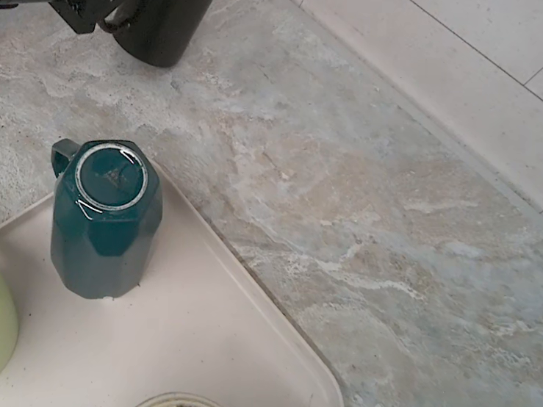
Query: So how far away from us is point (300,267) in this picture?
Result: 45.7 cm from the camera.
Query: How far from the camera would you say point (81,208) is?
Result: Close to 29.0 cm.
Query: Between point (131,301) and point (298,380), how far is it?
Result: Approximately 13.9 cm.
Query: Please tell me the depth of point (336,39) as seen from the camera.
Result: I'd estimate 64.1 cm.
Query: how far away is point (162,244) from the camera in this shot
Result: 41.5 cm from the camera.
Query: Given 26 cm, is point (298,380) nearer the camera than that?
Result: No
